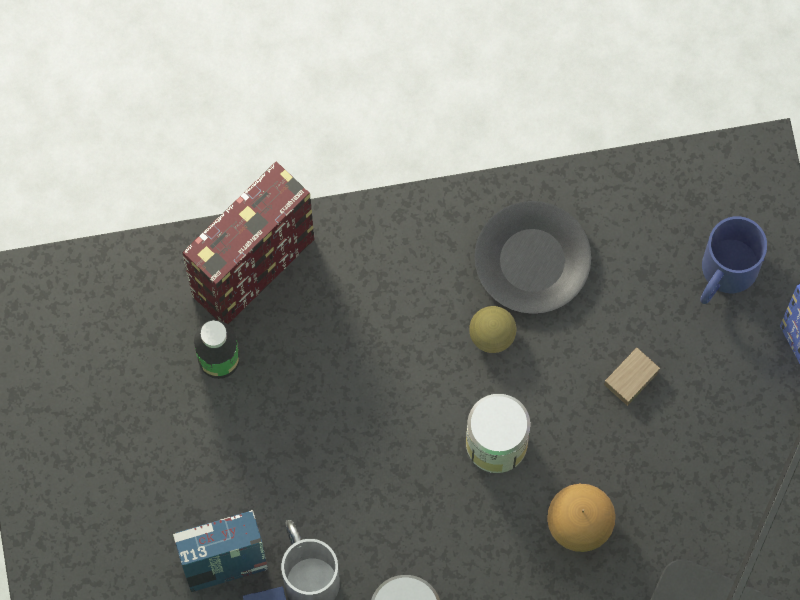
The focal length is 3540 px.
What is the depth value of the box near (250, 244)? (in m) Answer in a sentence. The box near (250, 244) appears at a camera distance of 4.10 m.
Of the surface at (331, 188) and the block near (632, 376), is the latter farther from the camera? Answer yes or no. no
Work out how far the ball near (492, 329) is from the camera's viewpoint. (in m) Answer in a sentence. From the viewpoint of this photo, the ball near (492, 329) is 4.23 m away.
